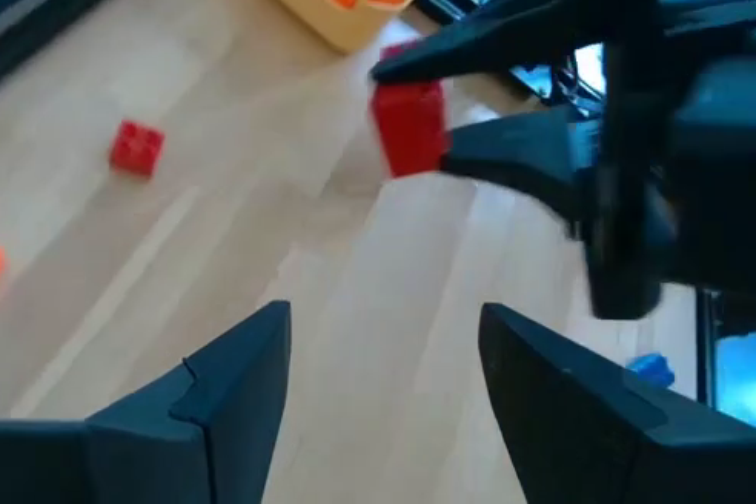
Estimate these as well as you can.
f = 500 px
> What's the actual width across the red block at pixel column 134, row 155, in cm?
Edge to edge, the red block at pixel column 134, row 155 spans 3.3 centimetres.
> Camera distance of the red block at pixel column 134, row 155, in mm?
The camera sees the red block at pixel column 134, row 155 at a depth of 368 millimetres.
